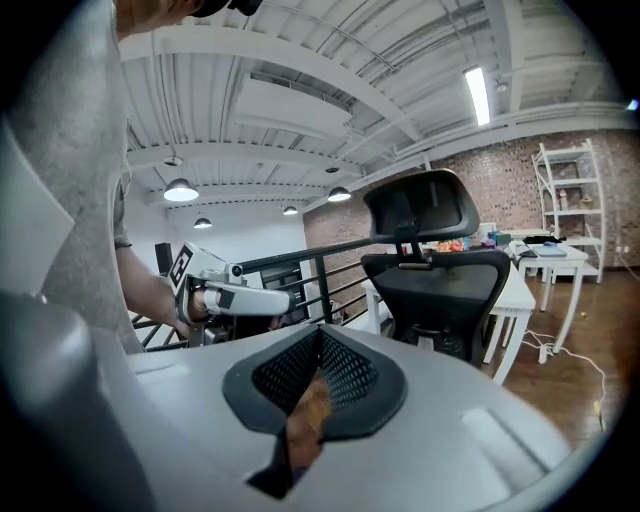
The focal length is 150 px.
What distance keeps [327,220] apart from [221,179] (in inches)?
145.40

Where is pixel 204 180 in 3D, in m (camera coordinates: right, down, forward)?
(-2.888, -1.802, 2.984)

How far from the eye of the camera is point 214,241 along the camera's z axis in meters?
4.74

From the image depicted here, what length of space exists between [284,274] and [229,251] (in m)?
2.61

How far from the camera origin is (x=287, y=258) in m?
1.04

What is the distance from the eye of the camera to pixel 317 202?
5.64m

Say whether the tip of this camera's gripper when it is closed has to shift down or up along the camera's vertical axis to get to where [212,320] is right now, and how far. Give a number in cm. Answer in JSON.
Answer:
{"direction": "down", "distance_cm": 3.0}

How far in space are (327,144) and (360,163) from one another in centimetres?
142.6

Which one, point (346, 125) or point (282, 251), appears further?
point (282, 251)

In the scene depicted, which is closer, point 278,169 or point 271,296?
point 271,296

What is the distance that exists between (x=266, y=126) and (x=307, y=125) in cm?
54.8

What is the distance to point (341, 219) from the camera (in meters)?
5.00

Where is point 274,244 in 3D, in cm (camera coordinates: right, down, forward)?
(-191.9, -36.1, 603.2)

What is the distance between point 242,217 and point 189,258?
5.99 m

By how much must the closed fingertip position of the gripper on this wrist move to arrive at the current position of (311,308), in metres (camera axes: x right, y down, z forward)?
(-0.495, 2.739, 7.276)

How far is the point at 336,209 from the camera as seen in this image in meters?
5.12

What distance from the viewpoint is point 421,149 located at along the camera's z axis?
2.35 meters

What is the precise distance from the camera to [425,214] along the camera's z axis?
13.21 inches

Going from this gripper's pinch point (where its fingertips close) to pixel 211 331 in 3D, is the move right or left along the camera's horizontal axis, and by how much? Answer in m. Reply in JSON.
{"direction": "left", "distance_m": 0.122}

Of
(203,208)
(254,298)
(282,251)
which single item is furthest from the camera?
(282,251)

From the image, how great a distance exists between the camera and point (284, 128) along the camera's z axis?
165.9cm

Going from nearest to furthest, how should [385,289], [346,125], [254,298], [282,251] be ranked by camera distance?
[254,298] → [385,289] → [346,125] → [282,251]

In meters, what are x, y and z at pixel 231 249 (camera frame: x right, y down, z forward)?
(-3.298, -0.140, 5.084)

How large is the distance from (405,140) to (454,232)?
3633 mm

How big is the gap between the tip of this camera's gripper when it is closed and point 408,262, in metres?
0.37

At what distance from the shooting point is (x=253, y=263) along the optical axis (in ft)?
2.95
